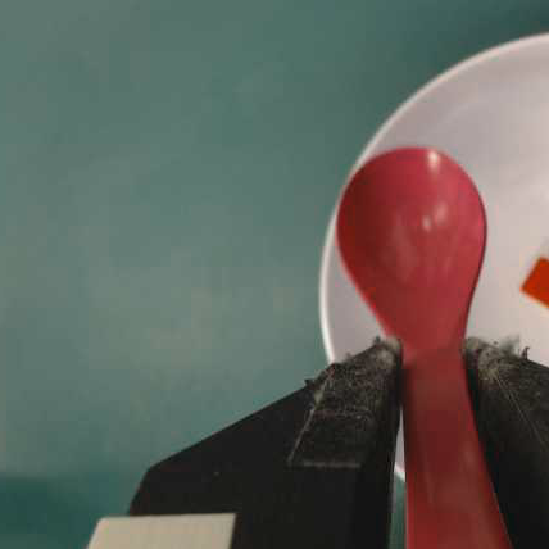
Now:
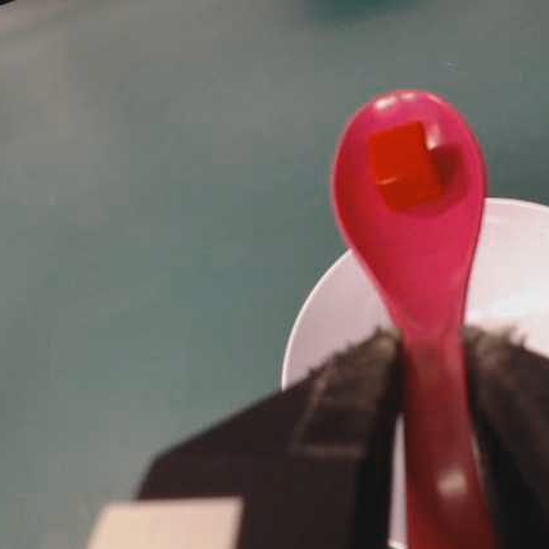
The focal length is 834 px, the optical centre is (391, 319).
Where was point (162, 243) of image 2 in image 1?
[172, 51]
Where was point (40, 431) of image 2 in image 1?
[83, 296]
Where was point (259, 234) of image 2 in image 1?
[286, 30]
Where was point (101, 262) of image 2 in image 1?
[108, 82]
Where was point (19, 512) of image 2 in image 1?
[81, 386]
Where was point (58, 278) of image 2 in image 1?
[65, 107]
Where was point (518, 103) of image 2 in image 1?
out of view
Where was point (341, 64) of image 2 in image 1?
out of view
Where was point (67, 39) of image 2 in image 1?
out of view
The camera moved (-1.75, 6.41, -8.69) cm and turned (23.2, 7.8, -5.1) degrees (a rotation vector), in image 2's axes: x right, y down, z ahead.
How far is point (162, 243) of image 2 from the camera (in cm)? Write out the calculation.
Match in image 1: (172, 51)
Lens distortion: small
Corrected for the turn = (172, 51) rotated by (-23.2, -7.8, 5.1) degrees = (69, 371)
Parallax in y = 371 − 243 = 128 px
Pixels from centre = 371 − 319 = 52 px
Depth = (focal length × move down − pixels from centre × move ahead) ÷ parallax = (834 × 6.41 − 52 × (-8.69)) ÷ 128 = (5345.94 − (-451.88)) ÷ 128 = 5797.82 ÷ 128 = 45.3 cm
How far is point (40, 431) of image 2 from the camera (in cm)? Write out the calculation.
Match in image 1: (83, 296)
Lens distortion: small
Corrected for the turn = (83, 296) rotated by (-23.2, -7.8, 5.1) degrees = (-95, 622)
Parallax in y = 622 − 431 = 191 px
Pixels from centre = 622 − 319 = 303 px
Depth = (focal length × move down − pixels from centre × move ahead) ÷ parallax = (834 × 6.41 − 303 × (-8.69)) ÷ 191 = (5345.94 − (-2633.07)) ÷ 191 = 7979.01 ÷ 191 = 41.8 cm
